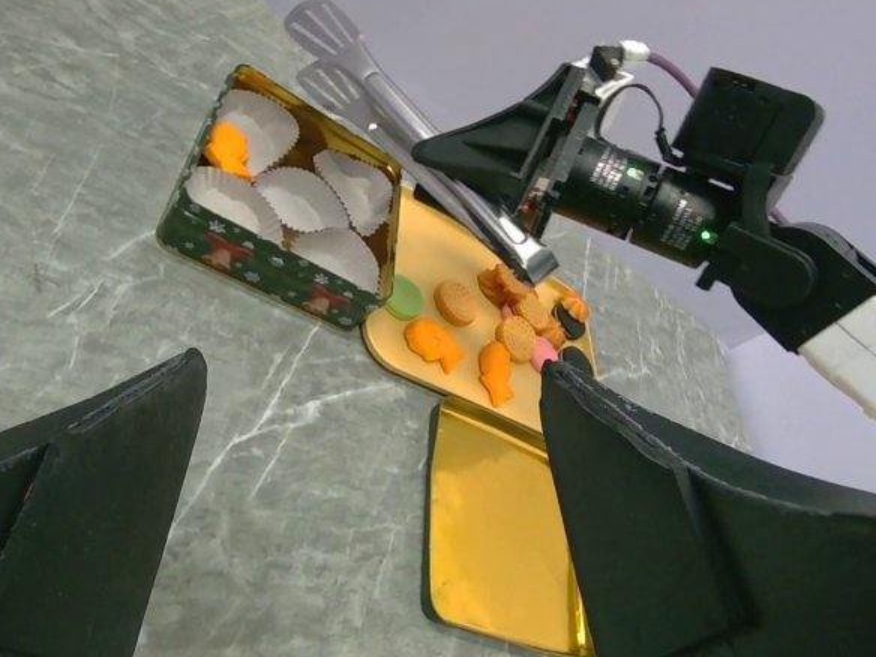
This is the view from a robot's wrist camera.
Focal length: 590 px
side shift to align with the orange fish cookie @ (x=431, y=341):
Right: 3.5 centimetres.
forward reach from fingertips to the orange fish cookie @ (x=431, y=341):
21.7 centimetres.
